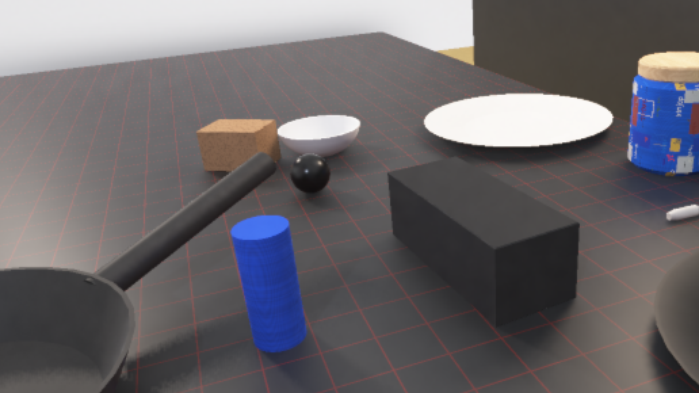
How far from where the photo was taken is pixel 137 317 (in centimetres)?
45.6

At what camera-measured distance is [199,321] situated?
441 millimetres

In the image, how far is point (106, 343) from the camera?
0.397 metres

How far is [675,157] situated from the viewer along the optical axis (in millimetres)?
567

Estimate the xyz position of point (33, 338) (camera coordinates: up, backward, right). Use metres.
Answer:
(-0.094, -0.437, -0.207)

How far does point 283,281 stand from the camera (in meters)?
0.381

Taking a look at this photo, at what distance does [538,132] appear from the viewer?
2.412ft

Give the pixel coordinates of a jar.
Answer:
(678, 113)

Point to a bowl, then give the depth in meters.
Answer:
[320,130], 0.792 meters

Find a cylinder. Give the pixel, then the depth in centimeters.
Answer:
[270,282], 37.8 centimeters

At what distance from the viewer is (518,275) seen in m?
0.381

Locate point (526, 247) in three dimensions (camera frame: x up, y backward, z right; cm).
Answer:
(-3.2, -37.6, 11.1)

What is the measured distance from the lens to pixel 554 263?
15.34 inches
